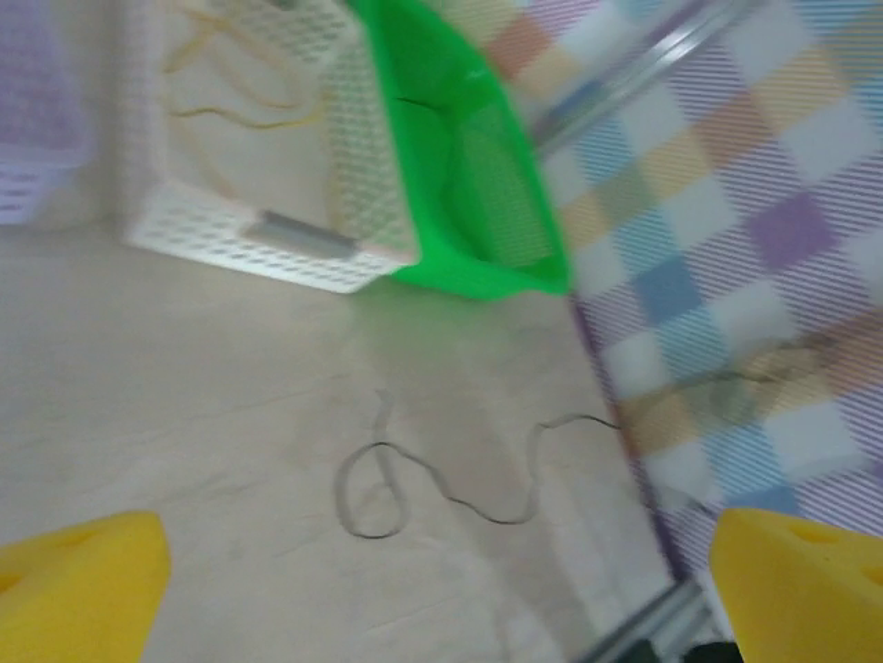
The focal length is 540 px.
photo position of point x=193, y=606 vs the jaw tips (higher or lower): lower
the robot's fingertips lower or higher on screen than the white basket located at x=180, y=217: lower
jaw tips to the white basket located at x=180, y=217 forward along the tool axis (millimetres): 264
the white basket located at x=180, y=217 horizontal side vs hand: left
